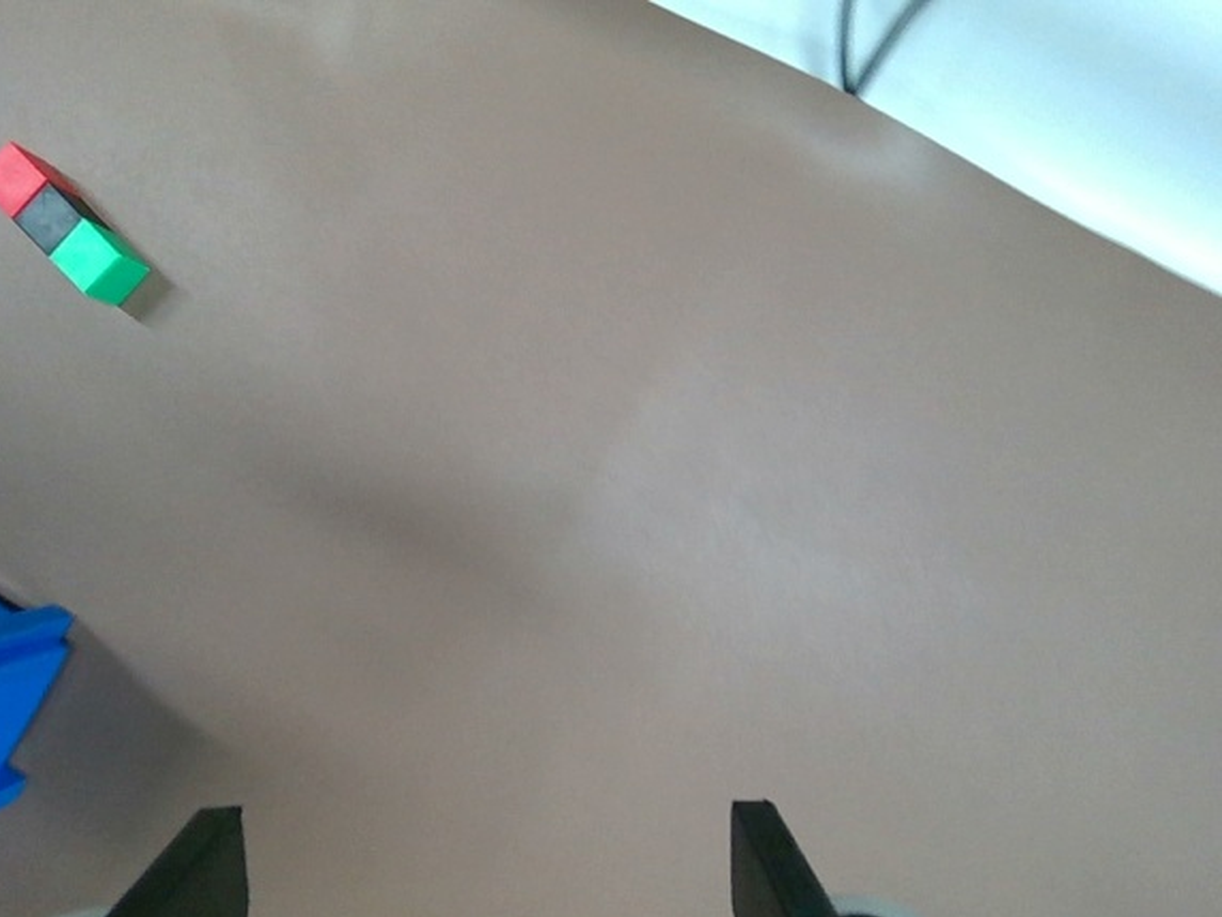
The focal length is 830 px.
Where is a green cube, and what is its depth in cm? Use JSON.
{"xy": [99, 261], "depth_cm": 51.4}
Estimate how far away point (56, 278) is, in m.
0.558
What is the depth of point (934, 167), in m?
0.511
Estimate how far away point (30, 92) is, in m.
0.555
